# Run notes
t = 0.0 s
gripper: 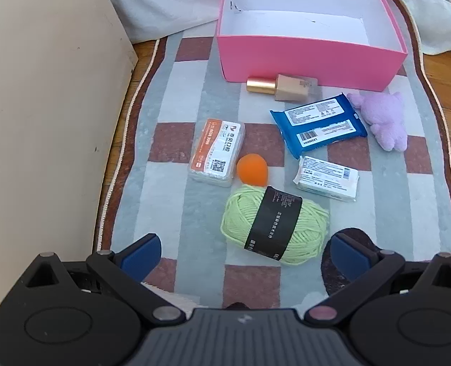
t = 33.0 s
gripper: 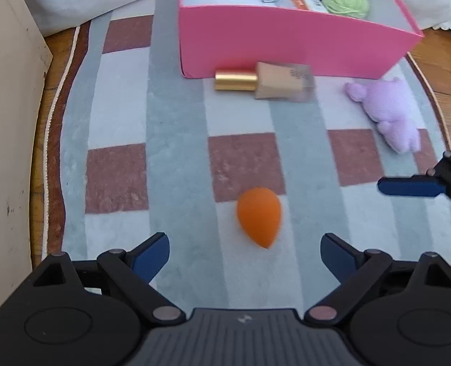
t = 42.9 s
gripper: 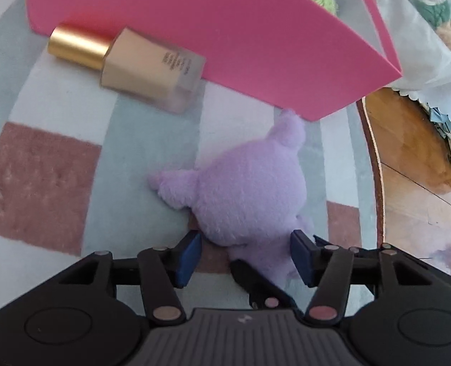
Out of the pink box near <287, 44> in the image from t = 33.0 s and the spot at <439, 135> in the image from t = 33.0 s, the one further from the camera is the spot at <439, 135> in the image from t = 33.0 s.
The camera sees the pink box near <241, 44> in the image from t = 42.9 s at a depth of 16.1 cm.
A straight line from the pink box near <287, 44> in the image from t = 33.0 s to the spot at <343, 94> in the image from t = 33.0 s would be 11.2 cm long.
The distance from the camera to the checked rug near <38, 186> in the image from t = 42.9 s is 12.6 cm.
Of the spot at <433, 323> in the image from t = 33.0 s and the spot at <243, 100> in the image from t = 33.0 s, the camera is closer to the spot at <433, 323> in the image from t = 33.0 s.
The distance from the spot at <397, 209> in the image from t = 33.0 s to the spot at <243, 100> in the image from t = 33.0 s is 22.3 cm.
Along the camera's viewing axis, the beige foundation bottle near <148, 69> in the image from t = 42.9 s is 14.8 cm out.
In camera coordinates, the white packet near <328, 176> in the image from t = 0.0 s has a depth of 32.8 cm.
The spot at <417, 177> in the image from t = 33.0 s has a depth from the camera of 17.1 cm.
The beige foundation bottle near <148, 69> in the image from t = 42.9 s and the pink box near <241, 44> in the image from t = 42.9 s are 6.3 cm apart.
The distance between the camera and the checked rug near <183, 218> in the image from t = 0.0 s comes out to 35.3 cm.
